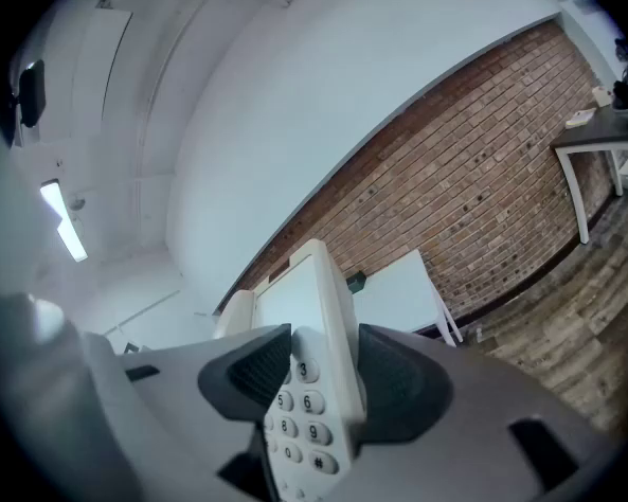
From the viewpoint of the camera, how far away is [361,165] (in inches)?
34.76

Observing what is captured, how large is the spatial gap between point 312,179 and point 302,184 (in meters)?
0.079

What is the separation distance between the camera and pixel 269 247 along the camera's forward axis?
147.4 centimetres

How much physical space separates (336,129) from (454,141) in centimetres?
67.3

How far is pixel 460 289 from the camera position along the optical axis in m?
0.828

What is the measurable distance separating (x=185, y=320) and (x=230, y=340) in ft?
11.285

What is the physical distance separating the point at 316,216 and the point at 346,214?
0.231 m

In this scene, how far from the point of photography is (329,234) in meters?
1.143

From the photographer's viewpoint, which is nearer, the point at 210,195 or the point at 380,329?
the point at 380,329

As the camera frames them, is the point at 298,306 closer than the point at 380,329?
No

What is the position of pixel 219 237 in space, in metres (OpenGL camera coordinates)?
(-0.972, 0.133, -1.529)

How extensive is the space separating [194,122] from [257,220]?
132.2cm

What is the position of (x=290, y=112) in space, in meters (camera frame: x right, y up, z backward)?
(-0.155, 0.856, -0.807)

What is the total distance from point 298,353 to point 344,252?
3.490 feet

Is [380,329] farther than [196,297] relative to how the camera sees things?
No

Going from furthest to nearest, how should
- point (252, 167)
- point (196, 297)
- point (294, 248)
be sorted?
point (196, 297) > point (294, 248) > point (252, 167)

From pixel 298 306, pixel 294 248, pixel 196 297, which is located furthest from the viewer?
pixel 196 297

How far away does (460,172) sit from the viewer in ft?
2.079

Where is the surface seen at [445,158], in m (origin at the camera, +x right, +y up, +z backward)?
(0.720, 0.514, -0.649)

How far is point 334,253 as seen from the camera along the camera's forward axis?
1.182 m

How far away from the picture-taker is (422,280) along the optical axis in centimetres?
63.9

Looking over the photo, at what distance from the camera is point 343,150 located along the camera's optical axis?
77.3 cm

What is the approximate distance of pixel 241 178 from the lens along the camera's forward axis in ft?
3.732
